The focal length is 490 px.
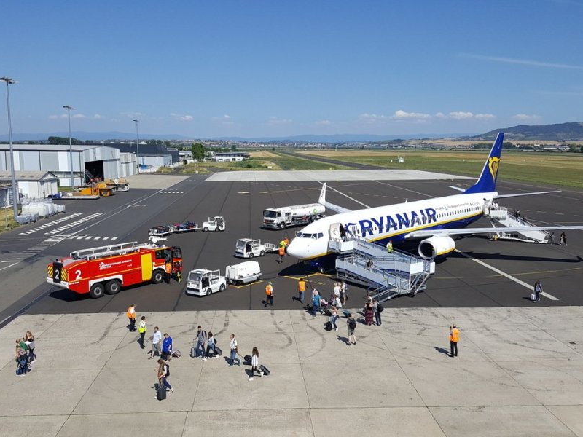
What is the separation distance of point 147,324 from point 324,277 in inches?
605

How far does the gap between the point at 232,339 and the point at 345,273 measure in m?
15.9

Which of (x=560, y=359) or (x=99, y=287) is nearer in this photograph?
(x=560, y=359)

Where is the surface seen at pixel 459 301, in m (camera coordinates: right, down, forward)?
(11.40, 5.63, 33.31)

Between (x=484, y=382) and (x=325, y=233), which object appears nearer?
(x=484, y=382)

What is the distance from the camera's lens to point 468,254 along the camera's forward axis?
157 feet

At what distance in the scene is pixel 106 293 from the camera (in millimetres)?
34444

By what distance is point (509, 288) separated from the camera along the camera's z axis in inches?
1441

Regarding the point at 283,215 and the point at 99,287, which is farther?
the point at 283,215

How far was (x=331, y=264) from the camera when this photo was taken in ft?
137

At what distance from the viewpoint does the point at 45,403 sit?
64.1ft

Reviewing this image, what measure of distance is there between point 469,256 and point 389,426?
31928 millimetres

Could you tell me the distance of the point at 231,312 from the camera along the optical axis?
3061cm

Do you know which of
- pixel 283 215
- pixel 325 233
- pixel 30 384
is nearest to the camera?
pixel 30 384

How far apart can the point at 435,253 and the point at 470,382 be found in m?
20.1

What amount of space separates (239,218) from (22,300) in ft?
128

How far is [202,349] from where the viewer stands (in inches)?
937

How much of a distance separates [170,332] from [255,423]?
10.8m

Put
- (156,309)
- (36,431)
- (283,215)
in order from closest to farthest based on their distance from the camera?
(36,431)
(156,309)
(283,215)

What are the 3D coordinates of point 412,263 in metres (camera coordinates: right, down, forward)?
(8.44, 3.15, 34.26)

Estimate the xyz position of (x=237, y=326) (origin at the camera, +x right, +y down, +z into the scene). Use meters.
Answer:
(-3.17, 6.30, 28.15)

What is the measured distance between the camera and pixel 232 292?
35.0m

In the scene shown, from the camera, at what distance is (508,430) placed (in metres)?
18.0
